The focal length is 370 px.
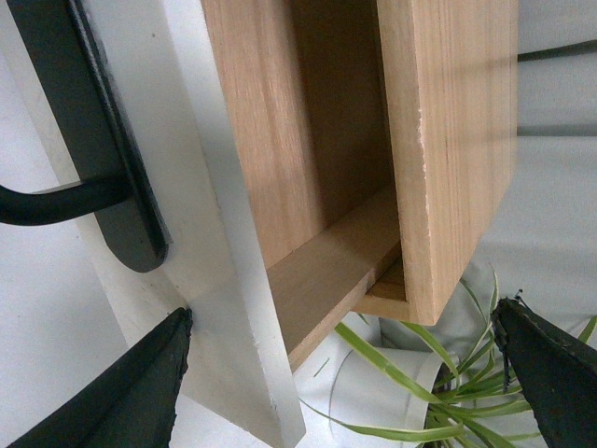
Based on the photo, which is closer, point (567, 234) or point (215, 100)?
point (215, 100)

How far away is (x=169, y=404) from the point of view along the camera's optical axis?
0.283 feet

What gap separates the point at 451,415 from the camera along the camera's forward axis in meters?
0.423

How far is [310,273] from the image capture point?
17.6 centimetres

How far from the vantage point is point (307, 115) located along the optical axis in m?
0.211

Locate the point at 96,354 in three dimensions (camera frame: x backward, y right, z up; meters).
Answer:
(-0.248, -0.136, -0.085)

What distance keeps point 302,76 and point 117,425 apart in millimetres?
186

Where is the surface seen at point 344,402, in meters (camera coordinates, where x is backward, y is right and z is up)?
(-0.474, 0.059, -0.223)

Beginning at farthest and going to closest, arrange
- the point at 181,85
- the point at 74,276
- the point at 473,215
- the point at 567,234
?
the point at 567,234
the point at 74,276
the point at 473,215
the point at 181,85

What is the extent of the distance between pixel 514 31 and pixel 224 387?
33.6 cm

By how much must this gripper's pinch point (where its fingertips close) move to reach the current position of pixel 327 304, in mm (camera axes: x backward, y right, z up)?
(-46, 4, -7)

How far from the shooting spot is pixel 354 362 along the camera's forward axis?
0.507 metres

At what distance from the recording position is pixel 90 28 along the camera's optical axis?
0.240ft

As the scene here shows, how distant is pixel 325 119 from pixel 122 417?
193 millimetres

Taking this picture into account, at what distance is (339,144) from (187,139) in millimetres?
178

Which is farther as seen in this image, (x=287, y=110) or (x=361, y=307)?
(x=287, y=110)

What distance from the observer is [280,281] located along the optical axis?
17.6cm

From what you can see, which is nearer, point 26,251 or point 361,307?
point 361,307

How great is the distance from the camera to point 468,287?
0.471m

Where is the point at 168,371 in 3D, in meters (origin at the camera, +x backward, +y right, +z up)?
(-0.085, -0.030, -0.033)

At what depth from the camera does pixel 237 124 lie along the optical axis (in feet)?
0.551

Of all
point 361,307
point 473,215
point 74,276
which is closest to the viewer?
point 361,307

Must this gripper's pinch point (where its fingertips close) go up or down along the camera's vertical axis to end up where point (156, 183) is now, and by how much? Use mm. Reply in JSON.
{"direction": "up", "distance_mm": 33}

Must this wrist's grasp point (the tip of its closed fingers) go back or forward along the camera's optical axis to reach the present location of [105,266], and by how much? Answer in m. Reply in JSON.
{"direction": "forward", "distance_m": 0.019}

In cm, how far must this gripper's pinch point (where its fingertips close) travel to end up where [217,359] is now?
3.4

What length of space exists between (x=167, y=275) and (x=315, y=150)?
14.0 centimetres

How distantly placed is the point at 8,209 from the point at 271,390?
71 millimetres
